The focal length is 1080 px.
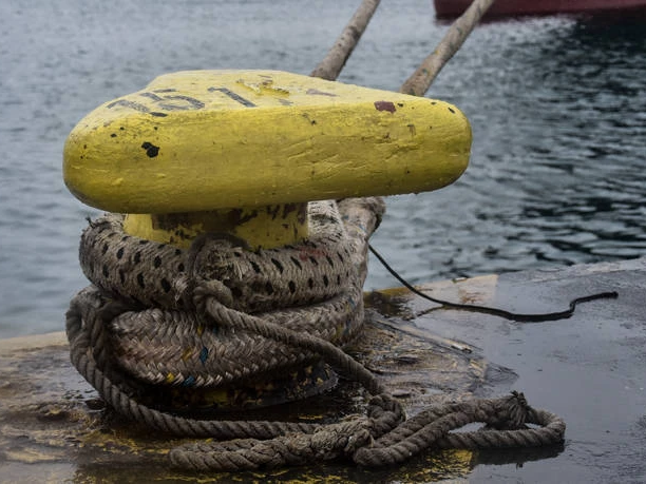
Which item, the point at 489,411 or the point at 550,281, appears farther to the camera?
the point at 550,281

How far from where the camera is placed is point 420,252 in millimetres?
8108

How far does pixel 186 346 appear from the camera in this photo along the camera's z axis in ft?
7.96

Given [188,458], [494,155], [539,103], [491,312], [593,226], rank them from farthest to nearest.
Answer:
[539,103], [494,155], [593,226], [491,312], [188,458]

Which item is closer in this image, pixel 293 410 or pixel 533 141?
pixel 293 410

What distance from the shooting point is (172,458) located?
2195 millimetres

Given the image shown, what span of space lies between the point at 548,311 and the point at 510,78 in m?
17.1

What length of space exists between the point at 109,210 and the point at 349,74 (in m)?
18.2

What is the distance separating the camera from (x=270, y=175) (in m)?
2.31

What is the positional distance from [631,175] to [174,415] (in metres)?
8.90

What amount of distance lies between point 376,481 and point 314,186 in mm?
650

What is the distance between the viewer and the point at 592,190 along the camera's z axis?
32.8 feet

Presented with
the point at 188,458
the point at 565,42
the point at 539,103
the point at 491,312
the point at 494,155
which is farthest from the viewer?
the point at 565,42

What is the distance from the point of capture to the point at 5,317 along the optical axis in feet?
21.5

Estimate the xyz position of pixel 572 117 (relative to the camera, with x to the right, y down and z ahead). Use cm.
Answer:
(342, -171, 1483)

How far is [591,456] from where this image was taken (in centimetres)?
228

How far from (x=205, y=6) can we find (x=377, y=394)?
40636 millimetres

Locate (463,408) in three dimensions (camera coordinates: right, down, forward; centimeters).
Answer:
(31, 37, 238)

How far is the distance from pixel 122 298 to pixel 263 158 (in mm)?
564

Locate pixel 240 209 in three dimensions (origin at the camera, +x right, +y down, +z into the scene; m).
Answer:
(-0.19, -0.08, 2.52)

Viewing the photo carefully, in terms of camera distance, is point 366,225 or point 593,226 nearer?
point 366,225

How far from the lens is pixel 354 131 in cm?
236

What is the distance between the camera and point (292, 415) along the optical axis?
8.23 ft
